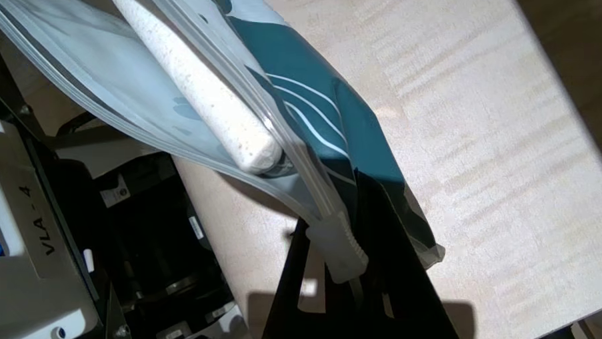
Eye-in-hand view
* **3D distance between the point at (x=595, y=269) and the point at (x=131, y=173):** 0.75 m
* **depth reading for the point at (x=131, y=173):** 0.80 m
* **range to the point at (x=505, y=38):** 0.23 m
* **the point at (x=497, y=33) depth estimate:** 0.23 m
